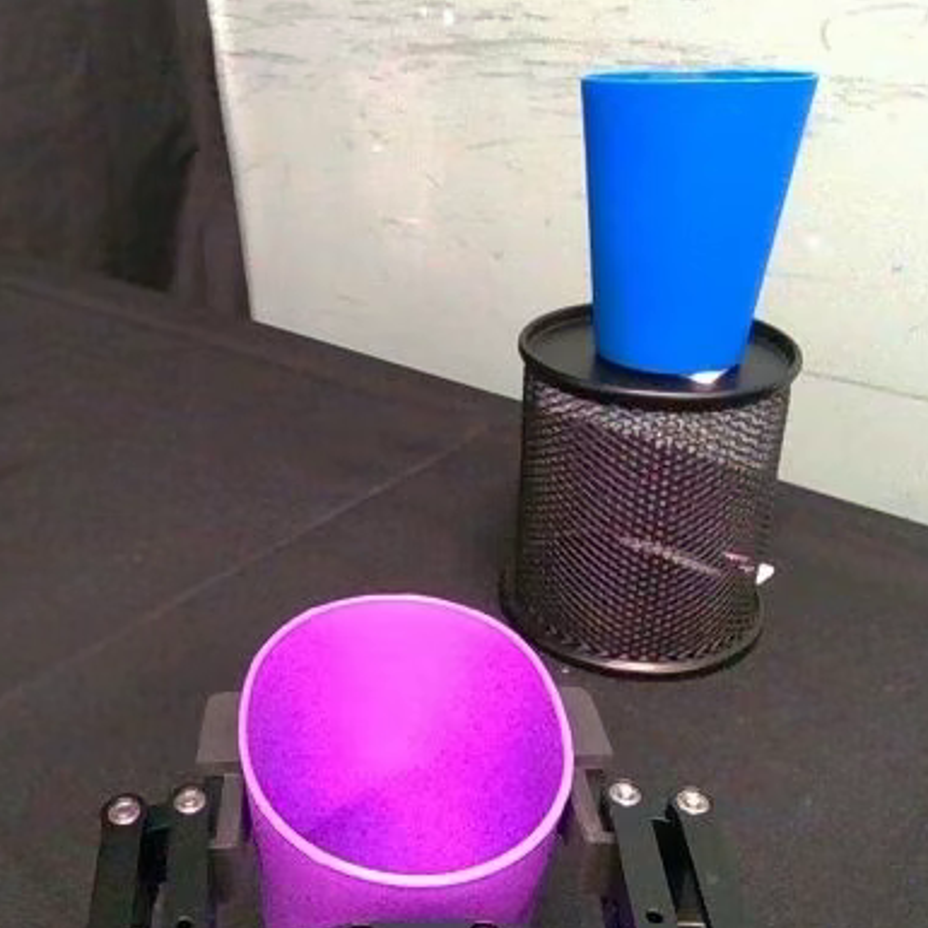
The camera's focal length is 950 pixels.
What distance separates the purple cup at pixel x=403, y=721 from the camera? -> roughly 17cm
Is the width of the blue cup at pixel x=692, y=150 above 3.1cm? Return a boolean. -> true
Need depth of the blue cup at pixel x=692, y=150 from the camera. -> roughly 25cm
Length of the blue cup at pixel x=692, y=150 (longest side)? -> roughly 9cm
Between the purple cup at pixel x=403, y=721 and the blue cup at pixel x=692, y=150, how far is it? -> roughly 17cm
